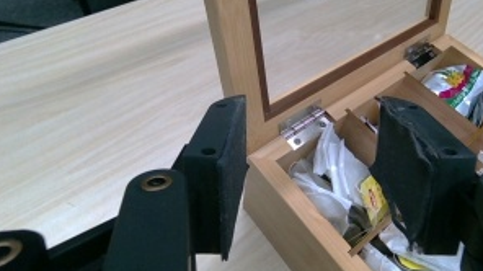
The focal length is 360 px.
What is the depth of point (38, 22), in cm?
125.3
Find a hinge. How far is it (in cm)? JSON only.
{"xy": [302, 128], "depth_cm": 23.7}
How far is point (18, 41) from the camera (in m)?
0.35
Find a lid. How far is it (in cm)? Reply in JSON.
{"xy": [320, 12], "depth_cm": 22.3}
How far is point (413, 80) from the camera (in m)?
0.28
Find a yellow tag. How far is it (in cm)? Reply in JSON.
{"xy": [379, 213], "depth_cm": 22.1}
